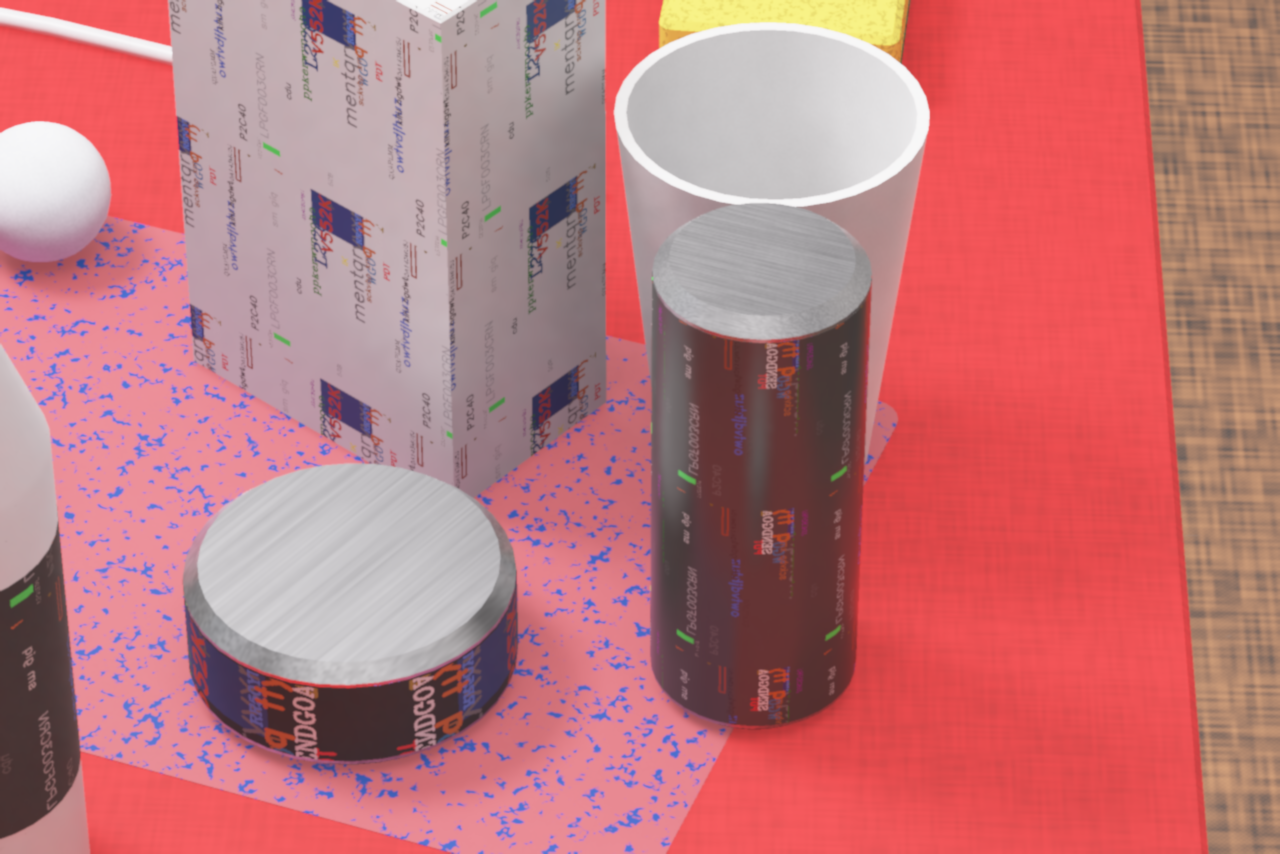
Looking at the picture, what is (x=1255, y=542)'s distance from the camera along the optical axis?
2.61 meters

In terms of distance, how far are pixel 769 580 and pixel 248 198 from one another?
193 millimetres

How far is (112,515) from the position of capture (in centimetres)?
130.8

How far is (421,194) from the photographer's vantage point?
4.093 ft

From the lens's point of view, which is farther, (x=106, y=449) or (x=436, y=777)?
(x=106, y=449)

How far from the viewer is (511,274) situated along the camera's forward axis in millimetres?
1280

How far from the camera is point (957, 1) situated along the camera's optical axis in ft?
4.91

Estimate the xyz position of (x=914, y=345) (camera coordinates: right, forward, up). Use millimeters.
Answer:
(77, 1366, 23)

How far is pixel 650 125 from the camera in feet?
4.21

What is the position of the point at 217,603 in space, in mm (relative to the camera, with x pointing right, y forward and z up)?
(-106, 1228, -44)

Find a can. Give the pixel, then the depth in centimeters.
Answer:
(757, 463), 118.2 centimeters

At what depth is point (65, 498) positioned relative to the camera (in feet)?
4.31

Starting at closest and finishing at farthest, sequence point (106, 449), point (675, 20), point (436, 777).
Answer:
point (436, 777) < point (106, 449) < point (675, 20)

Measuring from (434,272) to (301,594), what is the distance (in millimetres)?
93

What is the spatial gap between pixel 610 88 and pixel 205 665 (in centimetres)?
29.7

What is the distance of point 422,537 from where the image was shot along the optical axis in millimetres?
1247

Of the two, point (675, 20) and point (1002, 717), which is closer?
point (1002, 717)

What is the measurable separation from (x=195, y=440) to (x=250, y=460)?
0.058 ft
